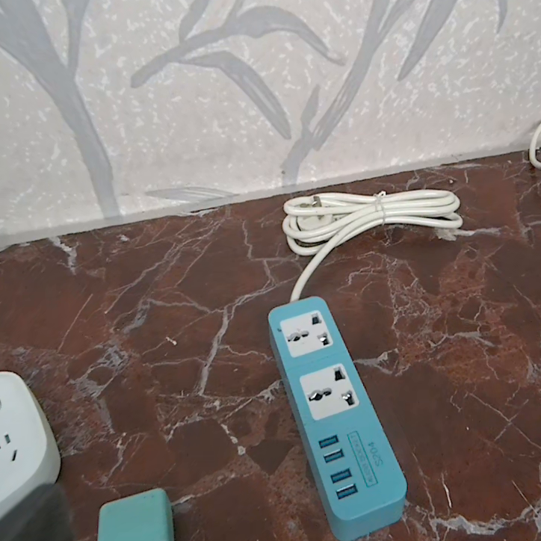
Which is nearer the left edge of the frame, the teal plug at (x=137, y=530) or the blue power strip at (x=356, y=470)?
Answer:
the teal plug
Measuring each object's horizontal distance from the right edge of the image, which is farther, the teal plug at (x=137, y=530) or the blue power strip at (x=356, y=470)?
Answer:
the teal plug
